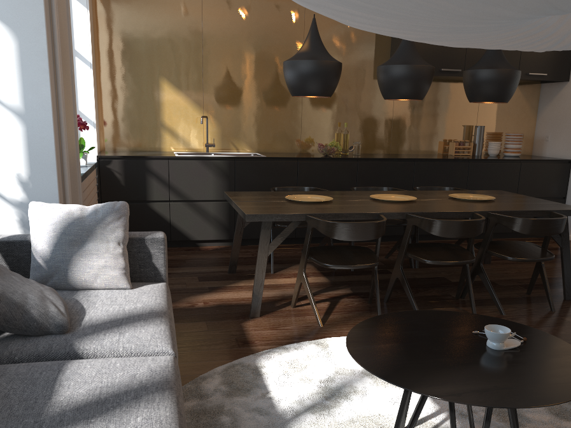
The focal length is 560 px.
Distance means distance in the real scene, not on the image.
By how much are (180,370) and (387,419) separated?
1.08m

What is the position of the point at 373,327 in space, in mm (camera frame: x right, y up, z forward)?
(346, -446, 2190)

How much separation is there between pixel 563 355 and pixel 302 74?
99.6 inches

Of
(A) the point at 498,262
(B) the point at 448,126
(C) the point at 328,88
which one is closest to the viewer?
(C) the point at 328,88

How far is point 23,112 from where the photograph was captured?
305cm

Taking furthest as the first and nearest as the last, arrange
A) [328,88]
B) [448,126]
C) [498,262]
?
[448,126]
[498,262]
[328,88]

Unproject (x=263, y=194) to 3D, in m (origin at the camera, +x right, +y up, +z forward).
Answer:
(-0.17, 0.15, 4.44)

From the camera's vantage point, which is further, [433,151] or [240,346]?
[433,151]

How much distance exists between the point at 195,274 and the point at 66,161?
1.63 metres

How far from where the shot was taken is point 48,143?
310 cm

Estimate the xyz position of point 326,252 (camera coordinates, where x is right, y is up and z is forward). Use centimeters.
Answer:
(27, -26, 372)

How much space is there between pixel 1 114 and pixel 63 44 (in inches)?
31.6

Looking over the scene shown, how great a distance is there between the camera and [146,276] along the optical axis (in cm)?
295

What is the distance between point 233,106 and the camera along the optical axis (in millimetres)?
6112

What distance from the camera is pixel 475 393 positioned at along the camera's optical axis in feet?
5.43

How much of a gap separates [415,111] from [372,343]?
4989mm

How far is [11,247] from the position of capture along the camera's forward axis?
9.10 ft

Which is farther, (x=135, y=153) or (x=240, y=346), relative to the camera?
(x=135, y=153)

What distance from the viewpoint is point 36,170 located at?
10.2 feet

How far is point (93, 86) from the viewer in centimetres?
532

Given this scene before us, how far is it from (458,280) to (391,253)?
2.51 ft

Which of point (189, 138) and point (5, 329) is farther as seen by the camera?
point (189, 138)

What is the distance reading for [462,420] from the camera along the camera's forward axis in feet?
7.79
